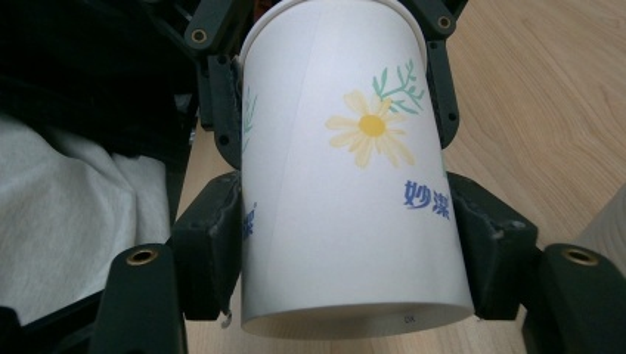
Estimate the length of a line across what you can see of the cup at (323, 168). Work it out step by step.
Real size ≈ 4.8 cm
Edges: (241, 169), (444, 168)
Apparent size = √((444 − 241)² + (169 − 168)²) = 203 px
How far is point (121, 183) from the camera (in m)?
0.290
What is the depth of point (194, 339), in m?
0.197
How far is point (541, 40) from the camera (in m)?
0.299
